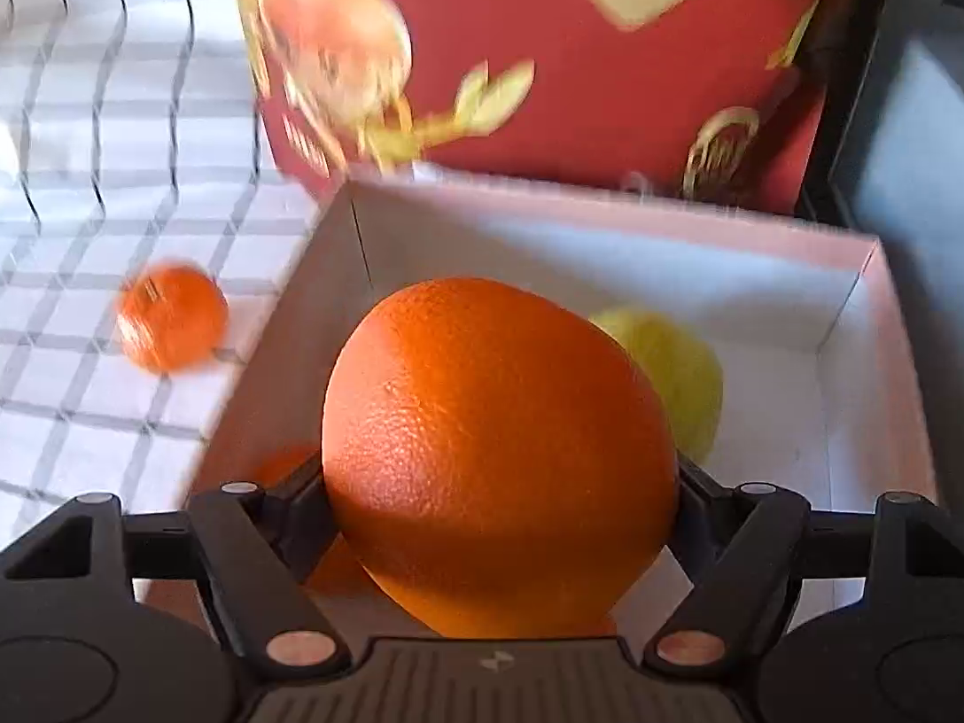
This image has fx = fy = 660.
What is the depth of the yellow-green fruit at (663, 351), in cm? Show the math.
Physical size ~ 4.6 cm
Opposite edges: (632, 305), (717, 432)
Apparent size = sqrt((717 - 632)**2 + (432 - 305)**2) = 153 px
Depth = focal length * physical size / apparent size = 660 * 4.6 / 153 = 19.8 cm
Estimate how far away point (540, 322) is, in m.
0.112
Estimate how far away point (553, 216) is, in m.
0.223
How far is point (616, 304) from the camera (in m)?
0.241
